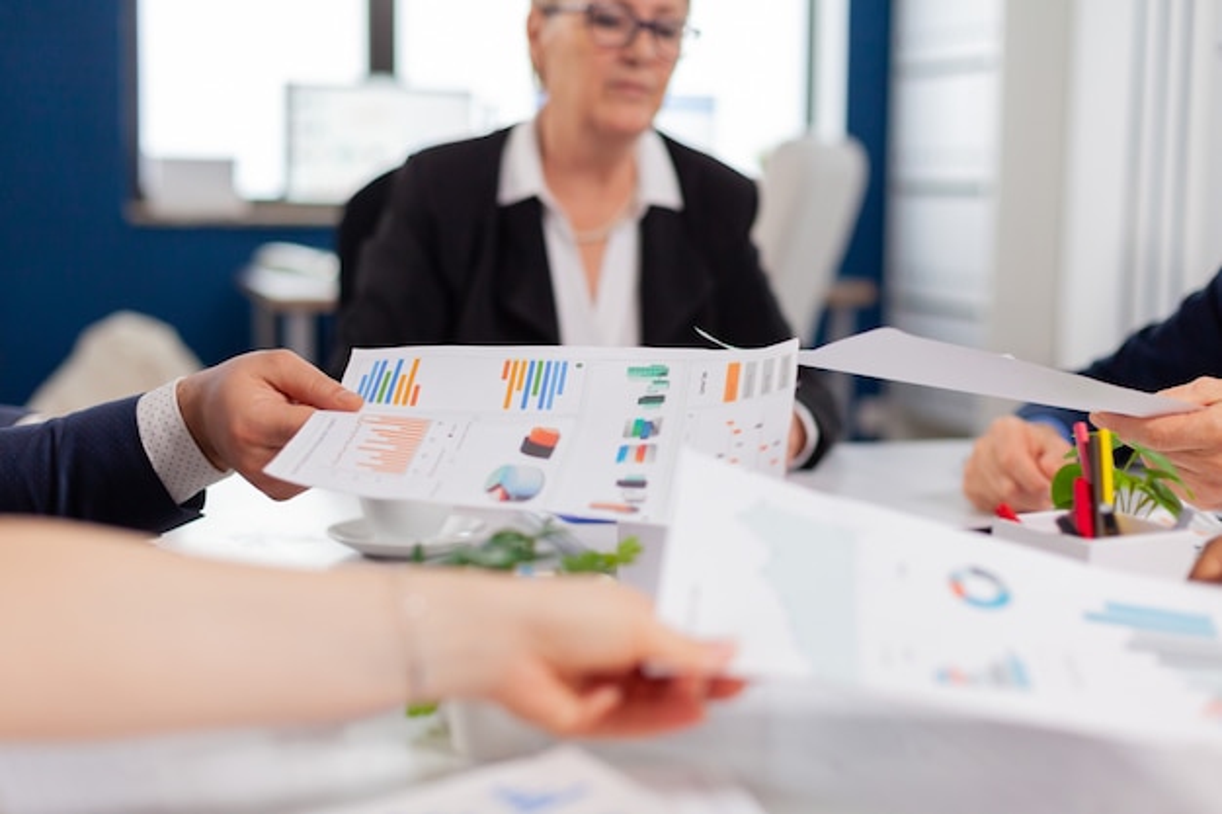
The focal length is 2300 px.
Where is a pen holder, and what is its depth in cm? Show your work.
Location: (1109, 549)
Endpoints: (992, 528), (1199, 553)
Size in pixels = sqrt((1199 - 992)^2 + (553 - 528)^2) = 209 px
Real size ≈ 12.9 cm
Distance from the camera = focal length * real size / size in pixels = 2300 * 12.9 / 209 = 142.0 cm
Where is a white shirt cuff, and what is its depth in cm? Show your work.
Location: (172, 446)
Endpoints: (149, 391), (196, 494)
Size in pixels = sqrt((196 - 149)^2 + (494 - 391)^2) = 113 px
Real size ≈ 8.2 cm
Distance from the camera = focal length * real size / size in pixels = 2300 * 8.2 / 113 = 166.9 cm
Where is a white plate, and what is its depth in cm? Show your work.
Location: (405, 549)
Endpoints: (330, 537), (479, 535)
Size in pixels = sqrt((479 - 330)^2 + (537 - 535)^2) = 149 px
Real size ≈ 10.6 cm
Distance from the camera = focal length * real size / size in pixels = 2300 * 10.6 / 149 = 163.6 cm
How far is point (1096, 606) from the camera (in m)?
1.252
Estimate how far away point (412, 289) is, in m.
2.449
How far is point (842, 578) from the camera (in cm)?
123.2
